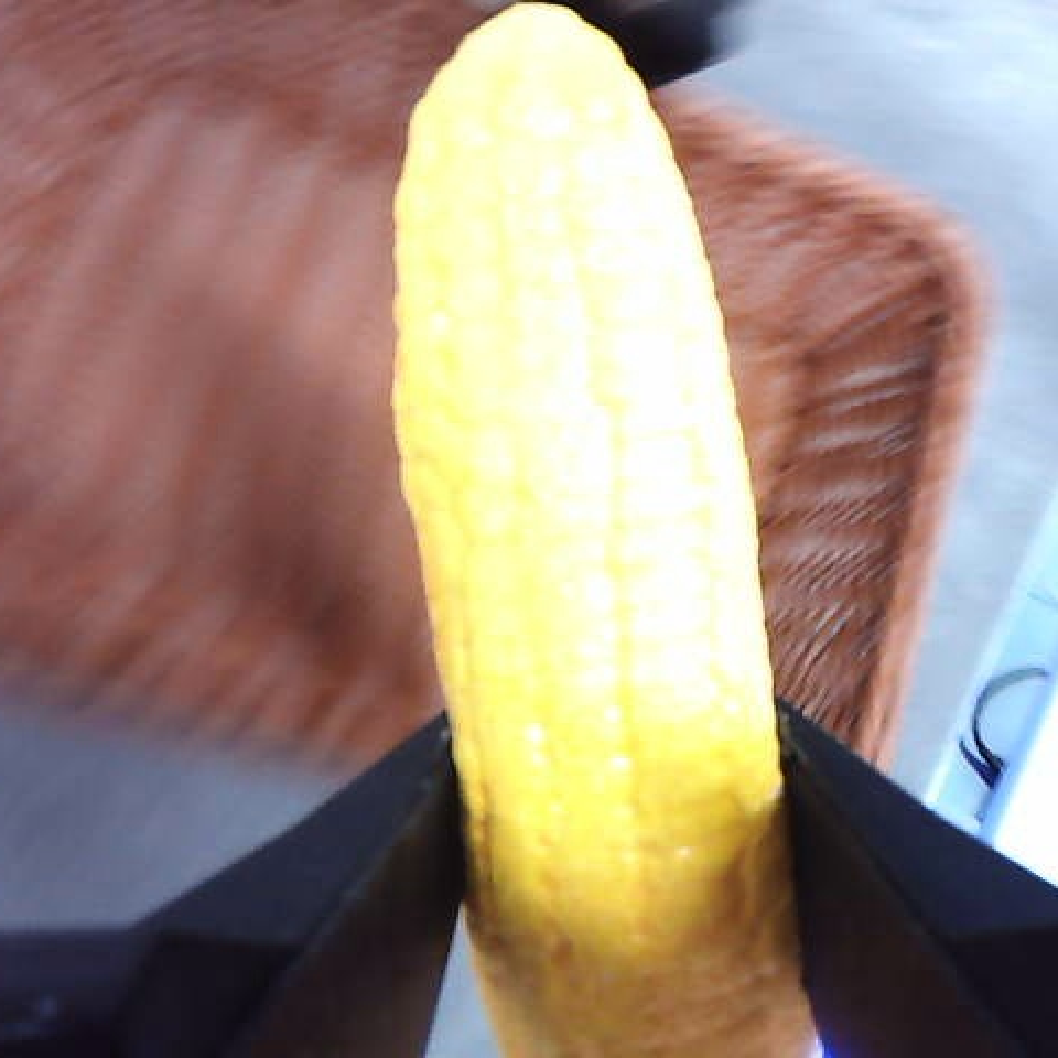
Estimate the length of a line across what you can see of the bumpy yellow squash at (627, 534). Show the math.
Actual size ≈ 3.6 cm
Opposite edges: (422, 564), (756, 516)
Apparent size = √((756 − 422)² + (564 − 516)²) = 337 px
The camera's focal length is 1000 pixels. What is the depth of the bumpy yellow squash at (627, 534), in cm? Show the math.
Depth = focal length × actual size / apparent size = 1000 × 3.6 / 337 = 10.7 cm
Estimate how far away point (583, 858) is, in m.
0.10
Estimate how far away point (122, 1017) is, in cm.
5.3
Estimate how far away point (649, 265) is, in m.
0.10
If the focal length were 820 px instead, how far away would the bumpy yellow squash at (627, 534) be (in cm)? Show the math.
Depth = focal length × actual size / apparent size = 820 × 3.6 / 337 = 8.8 cm
